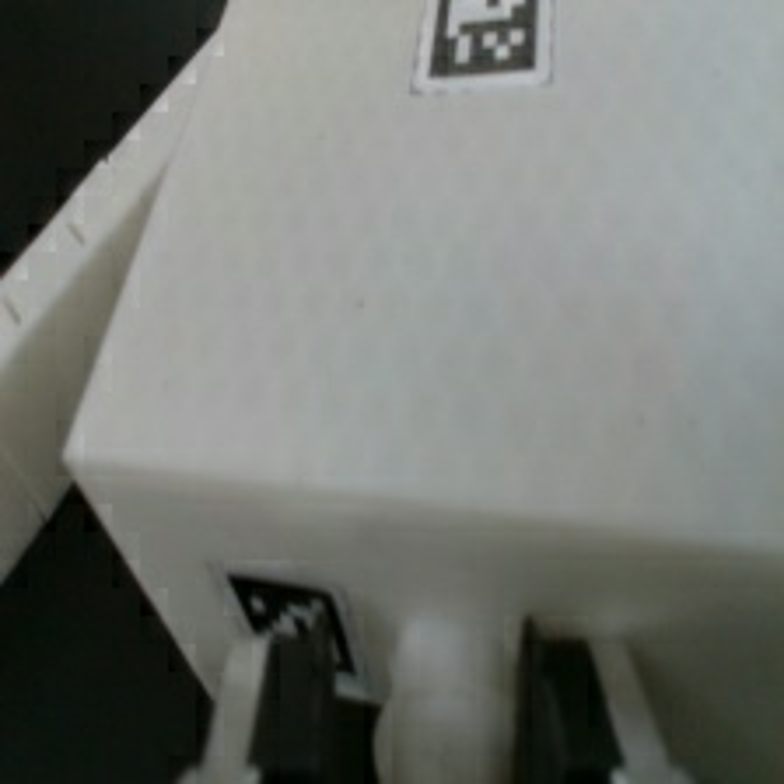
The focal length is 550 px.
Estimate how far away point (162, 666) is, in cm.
13.5
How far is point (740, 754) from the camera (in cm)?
8.6
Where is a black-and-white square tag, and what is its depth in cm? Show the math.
Position in the image: (463, 43)
Opposite edges: (421, 47), (551, 47)
Apparent span = 551 - 421 = 130 px
Physical span ≈ 2.4 cm
Distance = focal length · physical span / apparent span = 550 · 2.4 / 130 = 10.2 cm
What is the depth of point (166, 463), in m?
0.082
